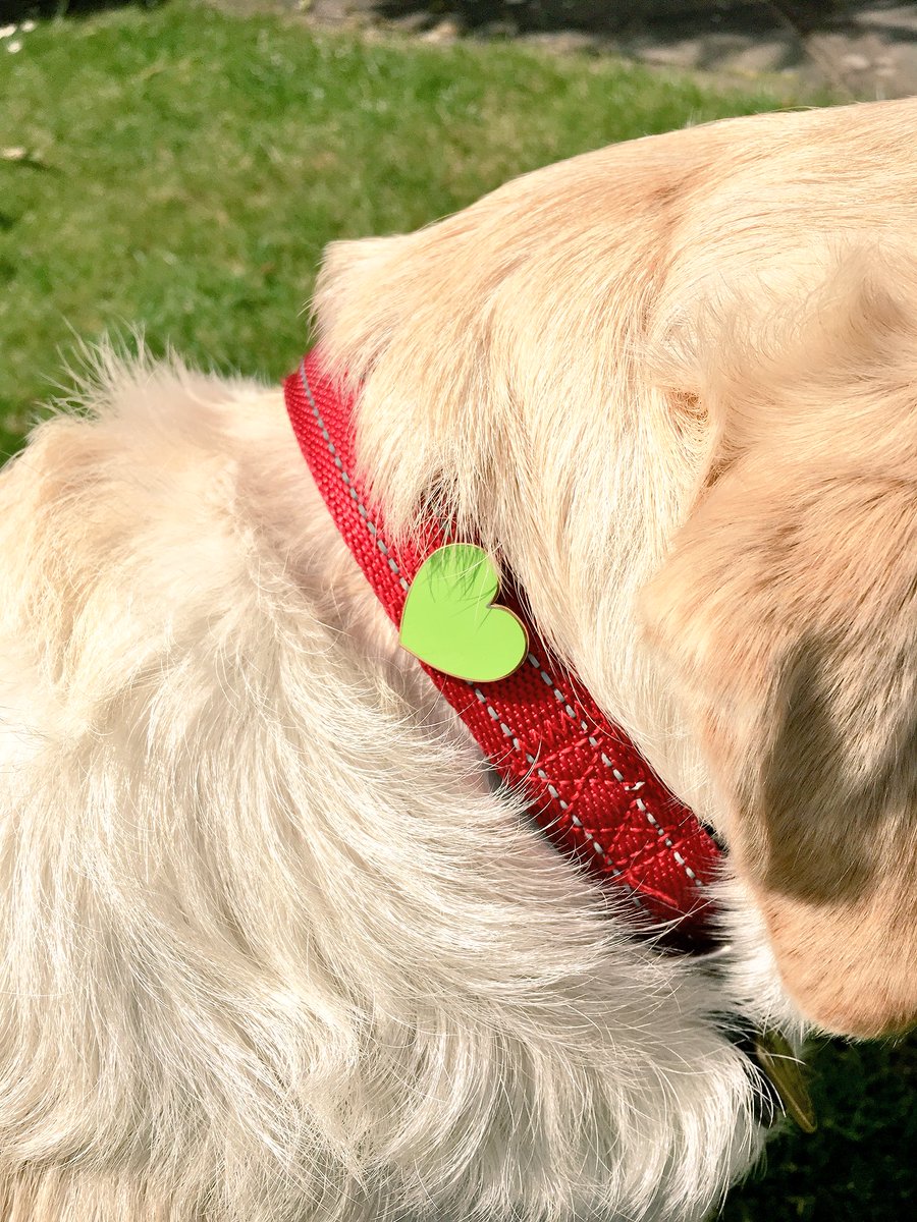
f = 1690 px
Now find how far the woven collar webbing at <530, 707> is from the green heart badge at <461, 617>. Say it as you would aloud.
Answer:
twenty-seven millimetres
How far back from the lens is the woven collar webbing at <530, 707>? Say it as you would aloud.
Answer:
three hundred seventy-six millimetres
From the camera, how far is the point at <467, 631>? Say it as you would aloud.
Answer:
three hundred sixty-six millimetres
